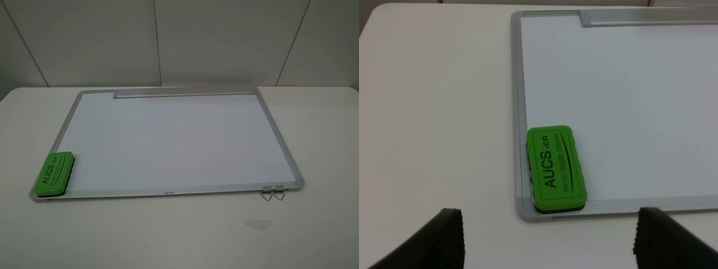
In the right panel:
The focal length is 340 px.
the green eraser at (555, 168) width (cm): 5.9
